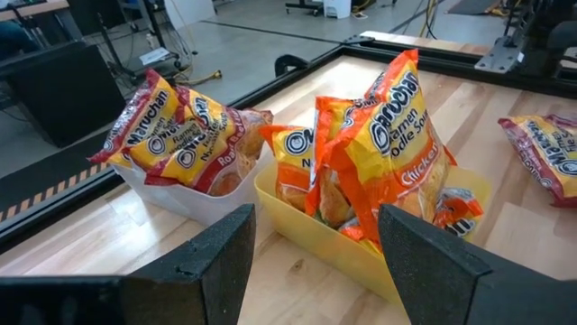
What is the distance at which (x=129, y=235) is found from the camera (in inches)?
13.15

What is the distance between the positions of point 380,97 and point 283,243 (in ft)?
0.57

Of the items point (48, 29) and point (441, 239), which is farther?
point (48, 29)

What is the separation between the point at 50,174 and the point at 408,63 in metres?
2.32

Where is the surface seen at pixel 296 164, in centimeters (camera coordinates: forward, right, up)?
(27.4, 0.5, 0.1)

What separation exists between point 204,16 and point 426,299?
17.083 feet

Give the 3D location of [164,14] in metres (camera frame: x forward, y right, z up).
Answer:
(3.432, -1.500, 1.783)

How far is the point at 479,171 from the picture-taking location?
0.35 metres

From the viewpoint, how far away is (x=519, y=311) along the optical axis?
48mm

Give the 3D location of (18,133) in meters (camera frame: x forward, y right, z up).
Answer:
(2.351, -2.217, 0.263)

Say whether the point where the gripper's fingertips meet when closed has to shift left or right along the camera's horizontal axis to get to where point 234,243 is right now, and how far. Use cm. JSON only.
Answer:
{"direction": "left", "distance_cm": 2.5}

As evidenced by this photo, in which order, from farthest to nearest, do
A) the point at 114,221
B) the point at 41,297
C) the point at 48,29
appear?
the point at 48,29 → the point at 114,221 → the point at 41,297

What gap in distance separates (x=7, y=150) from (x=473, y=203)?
2.97 m

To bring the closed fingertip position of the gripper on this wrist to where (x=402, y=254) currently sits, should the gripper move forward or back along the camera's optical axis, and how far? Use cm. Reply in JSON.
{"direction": "back", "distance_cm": 2.3}

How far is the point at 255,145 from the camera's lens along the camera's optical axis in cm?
33.5

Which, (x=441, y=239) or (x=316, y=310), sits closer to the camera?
(x=441, y=239)

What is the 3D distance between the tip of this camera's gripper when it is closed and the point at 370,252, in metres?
0.12

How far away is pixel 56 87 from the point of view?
1965mm

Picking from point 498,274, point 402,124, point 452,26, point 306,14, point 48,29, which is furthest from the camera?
point 306,14

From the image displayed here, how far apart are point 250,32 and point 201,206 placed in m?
3.95

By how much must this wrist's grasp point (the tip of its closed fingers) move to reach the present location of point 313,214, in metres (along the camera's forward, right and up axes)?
(0.139, 0.009, -0.022)

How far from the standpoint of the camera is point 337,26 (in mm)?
3589

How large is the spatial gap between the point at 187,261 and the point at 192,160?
0.24 meters

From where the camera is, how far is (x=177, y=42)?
340.0 cm

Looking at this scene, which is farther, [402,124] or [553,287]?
[402,124]

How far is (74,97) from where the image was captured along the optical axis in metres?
2.07

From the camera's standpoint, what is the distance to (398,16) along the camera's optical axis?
3618mm
